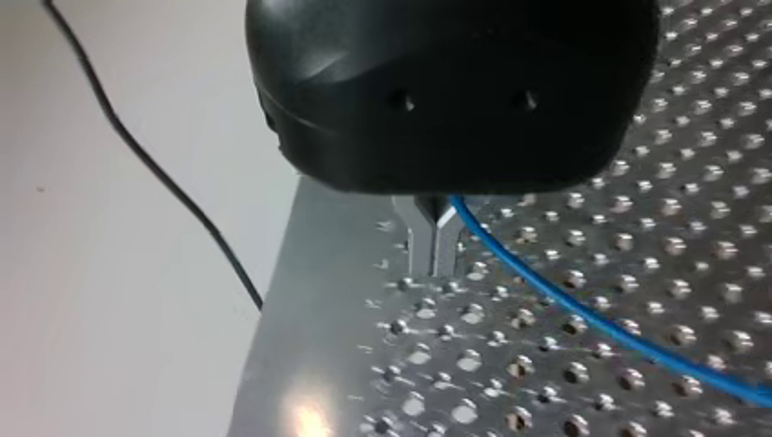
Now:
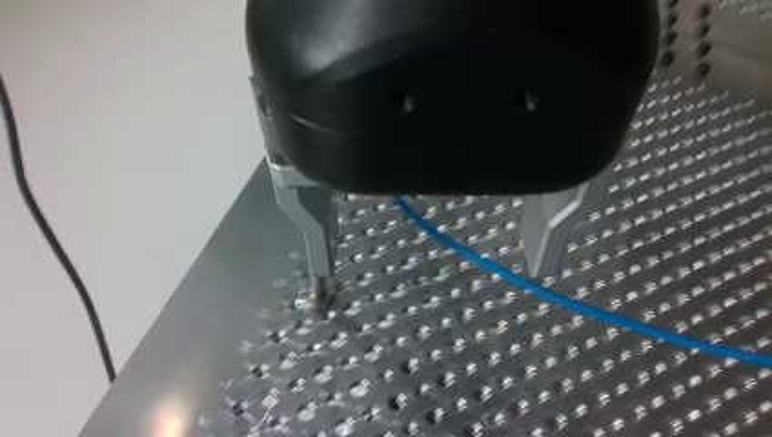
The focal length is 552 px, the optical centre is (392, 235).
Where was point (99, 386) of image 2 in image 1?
[247, 311]
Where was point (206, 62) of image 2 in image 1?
out of view
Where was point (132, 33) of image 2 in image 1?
out of view
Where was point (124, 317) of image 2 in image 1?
[251, 240]
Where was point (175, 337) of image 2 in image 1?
[309, 241]
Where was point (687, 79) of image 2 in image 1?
out of view
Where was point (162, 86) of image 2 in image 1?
[213, 20]
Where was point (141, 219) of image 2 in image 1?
[235, 146]
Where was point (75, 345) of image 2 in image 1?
[211, 279]
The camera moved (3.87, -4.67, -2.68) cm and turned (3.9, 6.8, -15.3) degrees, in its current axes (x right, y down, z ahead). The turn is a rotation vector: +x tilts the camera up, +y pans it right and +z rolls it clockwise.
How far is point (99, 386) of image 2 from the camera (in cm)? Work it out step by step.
In image 1: (247, 311)
Lens distortion: small
With the camera's turn undone = (247, 311) rotated by (-3.9, -6.8, 15.3) degrees = (152, 301)
Shift in y = 301 - 386 = -85 px
Pixels from centre = 301 - 235 = 66 px
Depth = (focal length * move down - pixels from centre * move ahead) / shift = (552 * (-4.67) - 66 * (-2.68)) / (-85) = (-2577.84 - (-176.88)) / (-85) = -2400.96 / (-85) = 28.2 cm
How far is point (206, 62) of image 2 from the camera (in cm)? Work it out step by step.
In image 1: out of view, so can't triangulate
Depth by eye ~ 42.1 cm
